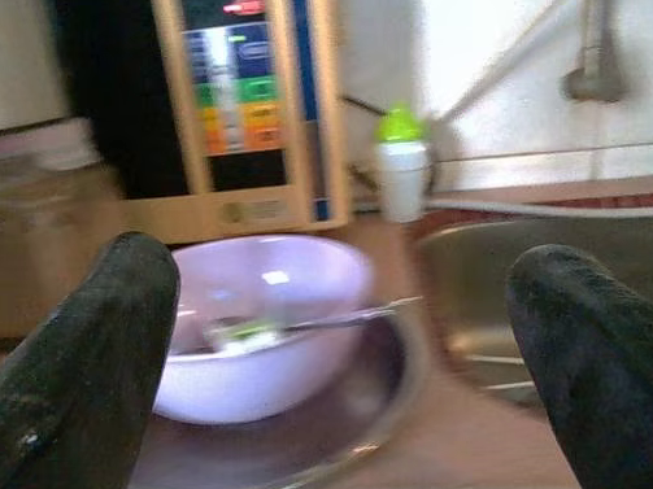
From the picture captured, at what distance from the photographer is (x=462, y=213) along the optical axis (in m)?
0.551

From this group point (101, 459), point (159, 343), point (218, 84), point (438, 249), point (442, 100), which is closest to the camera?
point (101, 459)

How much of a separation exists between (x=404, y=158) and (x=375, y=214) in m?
0.080

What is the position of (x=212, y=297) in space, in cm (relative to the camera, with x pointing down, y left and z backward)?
(3.4, 7.3, -33.2)

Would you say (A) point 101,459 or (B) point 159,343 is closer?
(A) point 101,459

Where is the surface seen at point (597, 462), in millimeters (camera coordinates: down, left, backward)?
(31, -38, -74)

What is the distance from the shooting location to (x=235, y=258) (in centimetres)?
34.2

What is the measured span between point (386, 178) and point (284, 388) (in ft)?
1.042

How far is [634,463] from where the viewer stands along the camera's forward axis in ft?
0.219

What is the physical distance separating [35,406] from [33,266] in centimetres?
32.0

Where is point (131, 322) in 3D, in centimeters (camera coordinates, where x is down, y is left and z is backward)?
(1.2, 2.9, -7.6)

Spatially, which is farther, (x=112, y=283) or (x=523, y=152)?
(x=523, y=152)

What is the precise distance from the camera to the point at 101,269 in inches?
3.30

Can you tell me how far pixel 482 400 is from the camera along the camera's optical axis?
272 millimetres

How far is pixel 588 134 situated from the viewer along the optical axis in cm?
59.8

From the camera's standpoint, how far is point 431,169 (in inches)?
23.66

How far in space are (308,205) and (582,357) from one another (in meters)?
0.392

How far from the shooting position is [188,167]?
1.477 ft

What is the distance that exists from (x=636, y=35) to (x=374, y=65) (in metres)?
0.276

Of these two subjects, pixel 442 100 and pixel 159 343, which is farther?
pixel 442 100

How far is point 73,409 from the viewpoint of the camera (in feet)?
0.196

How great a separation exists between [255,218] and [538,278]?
38.7 cm

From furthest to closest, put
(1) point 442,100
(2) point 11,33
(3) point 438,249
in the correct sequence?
1. (1) point 442,100
2. (3) point 438,249
3. (2) point 11,33
